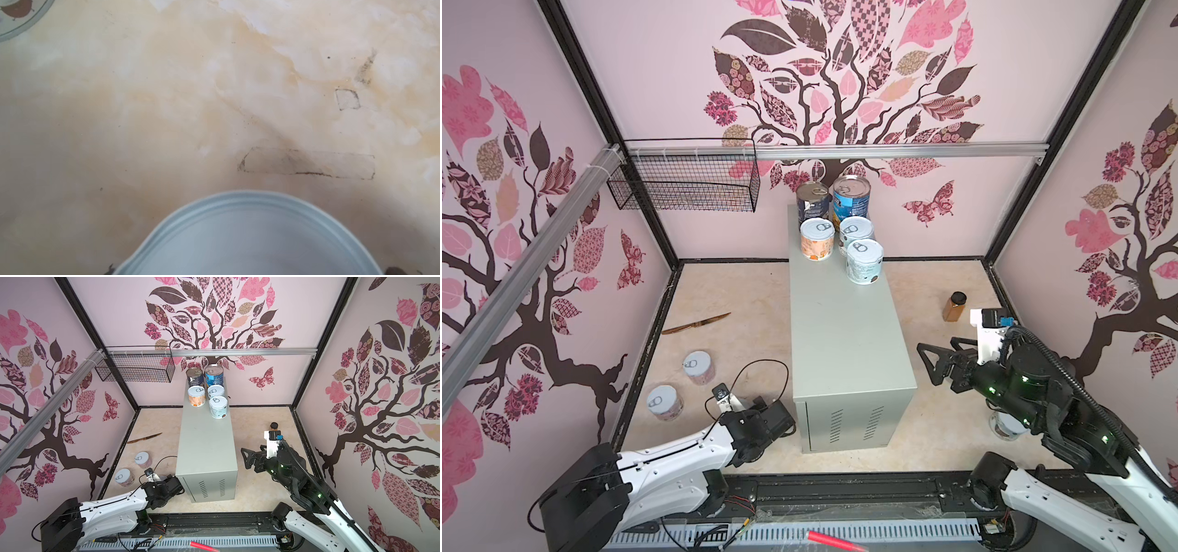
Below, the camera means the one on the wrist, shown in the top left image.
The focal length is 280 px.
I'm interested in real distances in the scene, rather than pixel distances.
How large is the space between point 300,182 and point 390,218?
0.047 m

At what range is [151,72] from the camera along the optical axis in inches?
5.82

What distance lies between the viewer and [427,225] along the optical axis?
12.4 cm

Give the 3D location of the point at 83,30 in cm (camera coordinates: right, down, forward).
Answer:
(-7.2, -5.4, 15.5)

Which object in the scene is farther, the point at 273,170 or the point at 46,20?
the point at 46,20

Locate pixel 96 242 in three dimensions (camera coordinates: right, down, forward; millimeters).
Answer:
(-53, 42, 128)

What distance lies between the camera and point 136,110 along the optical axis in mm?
143

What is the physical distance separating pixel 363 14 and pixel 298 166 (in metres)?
0.097

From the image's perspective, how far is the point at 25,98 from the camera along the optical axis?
0.479 feet

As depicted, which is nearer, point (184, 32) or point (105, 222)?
point (105, 222)

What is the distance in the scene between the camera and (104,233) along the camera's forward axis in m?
0.128

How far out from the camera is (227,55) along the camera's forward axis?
0.150m

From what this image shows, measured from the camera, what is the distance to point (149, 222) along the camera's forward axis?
0.129 meters

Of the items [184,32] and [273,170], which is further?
[184,32]

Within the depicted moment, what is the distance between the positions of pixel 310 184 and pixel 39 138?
131mm

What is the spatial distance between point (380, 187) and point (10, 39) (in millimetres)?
202

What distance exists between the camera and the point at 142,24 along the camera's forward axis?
0.510 feet

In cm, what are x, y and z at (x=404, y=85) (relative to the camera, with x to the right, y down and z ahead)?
(10.4, -2.8, 14.3)

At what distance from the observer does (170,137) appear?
139 mm

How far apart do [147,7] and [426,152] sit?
16.8cm

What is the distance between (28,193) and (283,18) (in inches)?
5.99
